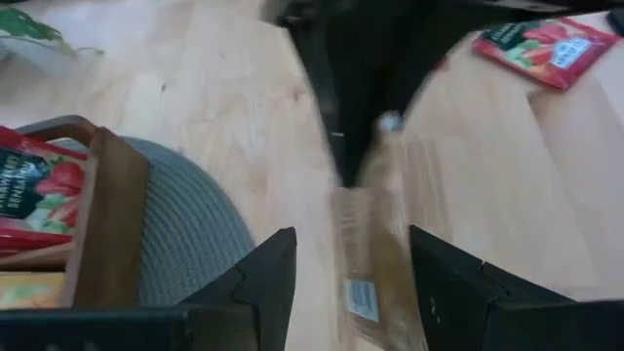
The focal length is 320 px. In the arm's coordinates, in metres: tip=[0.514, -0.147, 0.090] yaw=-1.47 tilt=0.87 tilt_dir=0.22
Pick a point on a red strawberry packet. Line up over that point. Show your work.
Red strawberry packet: at (42, 167)
Spot straight below the gripper: (353, 283)
Error right in the picture ≈ -0.186 m
Error up in the picture ≈ 0.064 m
Picture right, in the arm's axes = (cos(yaw), sin(yaw)) = (cos(-1.47), sin(-1.47)) = (0.101, -0.995)
Picture up, in the arm's axes = (-sin(yaw), cos(yaw)) = (0.995, 0.101)
Move = error right * picture right + error up * picture up = -0.186 * (0.101, -0.995) + 0.064 * (0.995, 0.101) = (0.045, 0.192) m
New position = tip + move = (0.514, -0.147) + (0.045, 0.192) = (0.559, 0.045) m
Length of the move = sqrt(0.045^2 + 0.192^2) = 0.197 m
Already lined up (within 0.02 m)? 0.197 >= 0.02, so no
